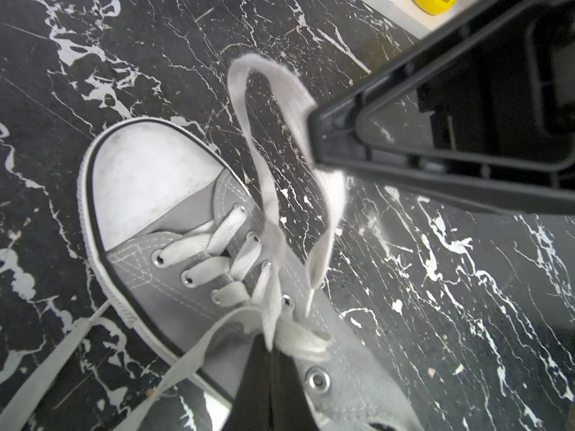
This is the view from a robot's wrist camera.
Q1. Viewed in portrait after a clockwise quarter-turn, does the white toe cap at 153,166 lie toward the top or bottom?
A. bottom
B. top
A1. B

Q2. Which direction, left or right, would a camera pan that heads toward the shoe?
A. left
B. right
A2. A

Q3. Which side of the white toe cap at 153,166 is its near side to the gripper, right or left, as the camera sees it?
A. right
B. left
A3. A

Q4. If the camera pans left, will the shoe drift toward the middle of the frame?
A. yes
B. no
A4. A

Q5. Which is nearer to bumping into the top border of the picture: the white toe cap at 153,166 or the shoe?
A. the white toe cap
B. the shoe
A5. A

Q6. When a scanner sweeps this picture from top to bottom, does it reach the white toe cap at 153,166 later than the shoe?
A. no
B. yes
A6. A

